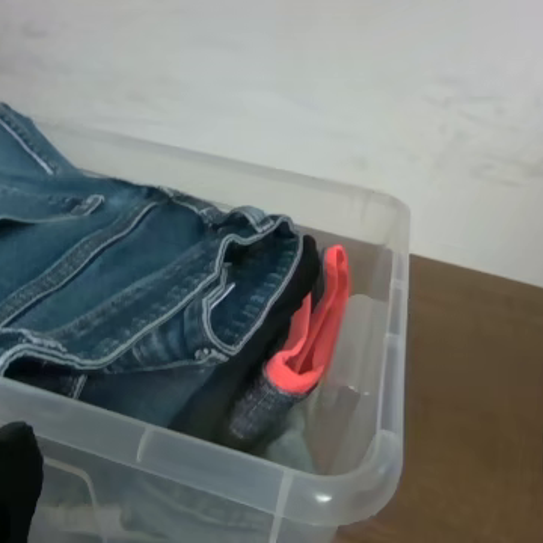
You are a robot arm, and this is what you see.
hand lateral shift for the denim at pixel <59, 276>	left 11.1 centimeters
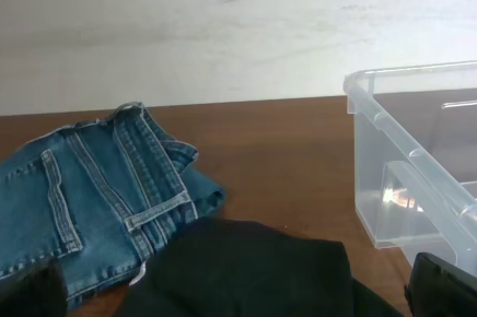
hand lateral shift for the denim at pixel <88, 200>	left 14.4 centimeters
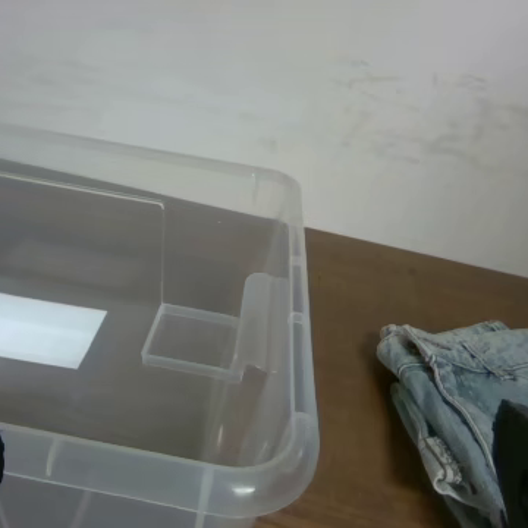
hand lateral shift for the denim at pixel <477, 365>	right 18.9 centimeters
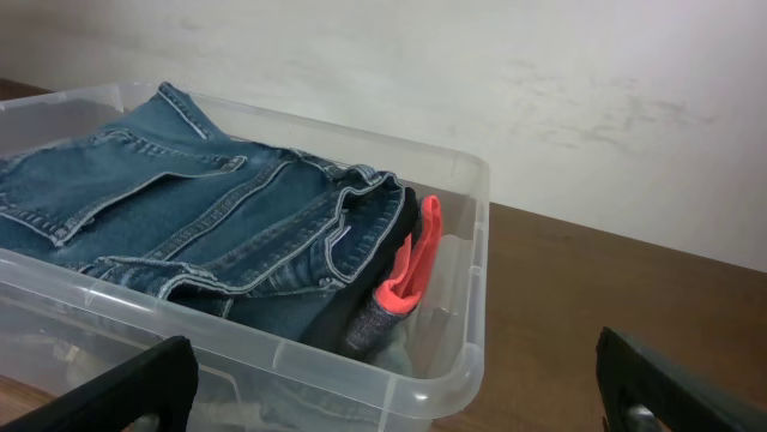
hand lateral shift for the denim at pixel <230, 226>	left 9.9 centimeters
